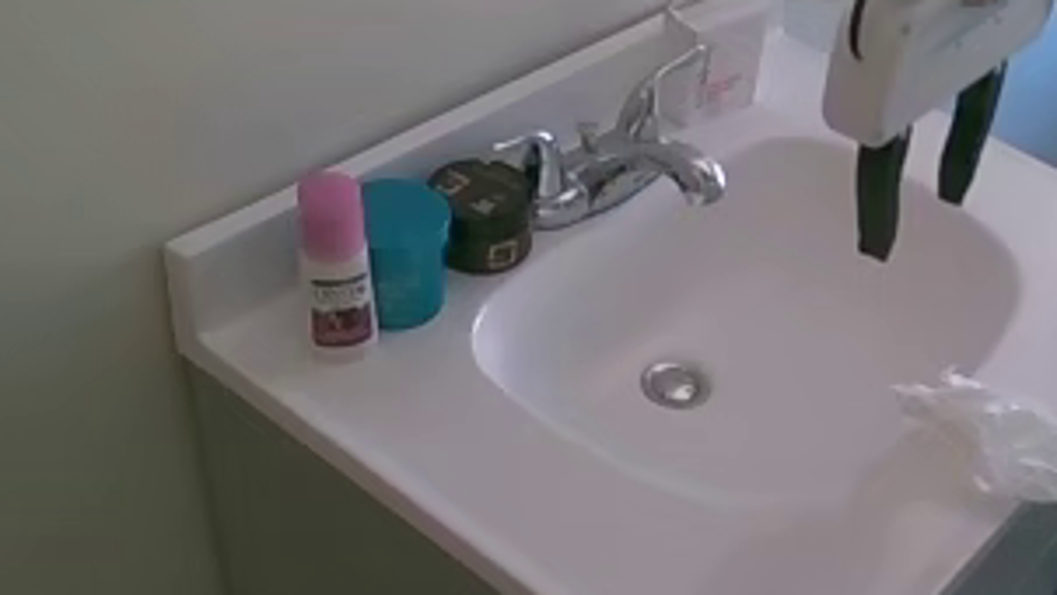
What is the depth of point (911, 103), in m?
0.727
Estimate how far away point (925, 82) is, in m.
0.730
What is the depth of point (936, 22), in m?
0.715
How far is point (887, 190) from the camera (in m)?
0.774
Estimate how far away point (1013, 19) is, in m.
0.786
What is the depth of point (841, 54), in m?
0.697
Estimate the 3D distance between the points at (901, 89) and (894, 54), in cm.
2.7
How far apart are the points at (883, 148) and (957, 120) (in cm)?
10.4
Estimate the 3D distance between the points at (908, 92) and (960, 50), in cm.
5.3
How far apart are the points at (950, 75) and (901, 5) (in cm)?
8.2
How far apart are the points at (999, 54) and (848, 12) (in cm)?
14.1
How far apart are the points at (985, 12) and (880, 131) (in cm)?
10.8
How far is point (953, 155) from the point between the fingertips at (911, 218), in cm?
4.9
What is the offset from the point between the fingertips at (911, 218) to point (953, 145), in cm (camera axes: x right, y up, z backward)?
2.7, 4.6, -0.5
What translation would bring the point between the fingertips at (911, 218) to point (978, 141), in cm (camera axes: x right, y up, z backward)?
4.1, 4.7, 0.0
